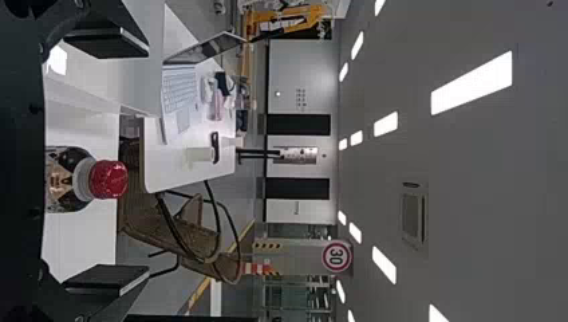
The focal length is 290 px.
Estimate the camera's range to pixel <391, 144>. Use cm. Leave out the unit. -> 481.1
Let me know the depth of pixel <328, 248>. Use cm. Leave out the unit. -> 443.0
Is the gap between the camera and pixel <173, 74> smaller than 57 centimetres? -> no
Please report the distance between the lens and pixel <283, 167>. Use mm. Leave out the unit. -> 10553
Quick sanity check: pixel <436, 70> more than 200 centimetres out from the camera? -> yes
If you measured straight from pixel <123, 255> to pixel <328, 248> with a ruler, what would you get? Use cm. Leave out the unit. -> 302.6
